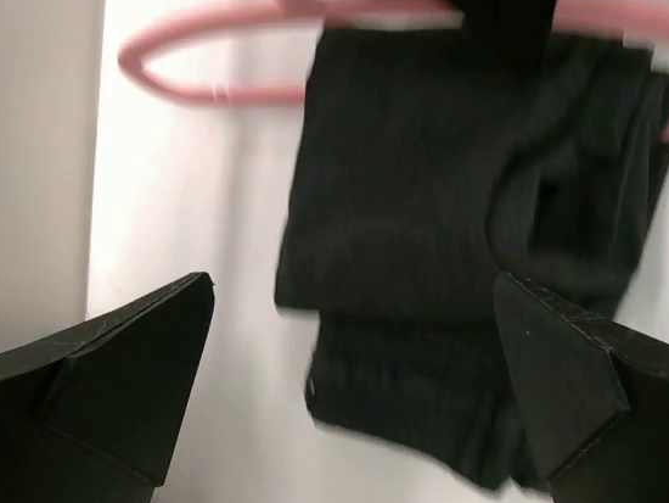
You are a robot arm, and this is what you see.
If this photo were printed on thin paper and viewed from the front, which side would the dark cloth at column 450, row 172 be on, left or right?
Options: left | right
right
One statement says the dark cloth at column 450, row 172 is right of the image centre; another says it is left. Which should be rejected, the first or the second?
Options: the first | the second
the second
